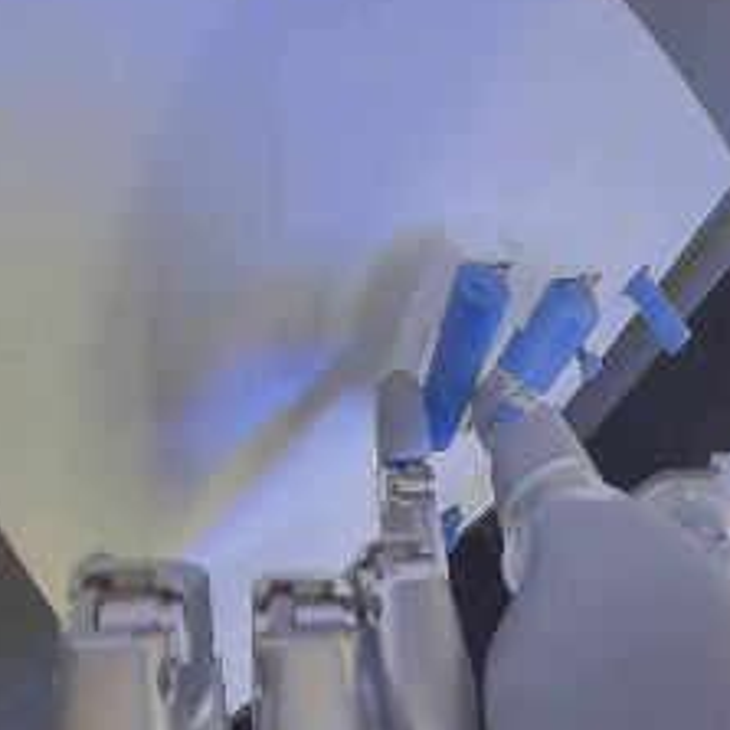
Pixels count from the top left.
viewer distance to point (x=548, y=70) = 0.096 m
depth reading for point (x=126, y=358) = 0.081 m
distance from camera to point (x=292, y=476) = 0.145 m
